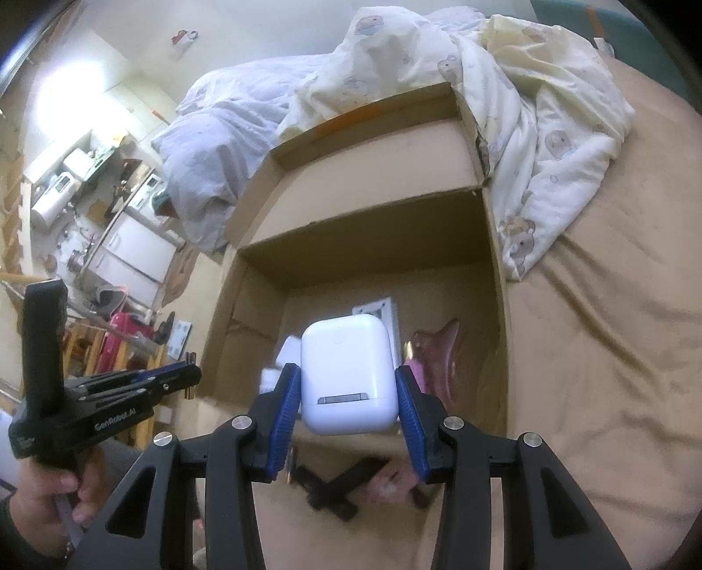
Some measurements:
The camera's distance to pixel (x=182, y=147) is greater than its distance to pixel (x=251, y=436) by 36.2 cm.
The straight-line distance between pixel (x=182, y=147) and pixel (x=251, y=436) is 62.5 cm.
In camera coordinates, pixel (x=243, y=241) has a depth of 31.3 cm.
The depth of pixel (x=357, y=342) is 11.5 cm.
Relative to the camera, pixel (x=386, y=87) sits at a depth of 30.3 cm.
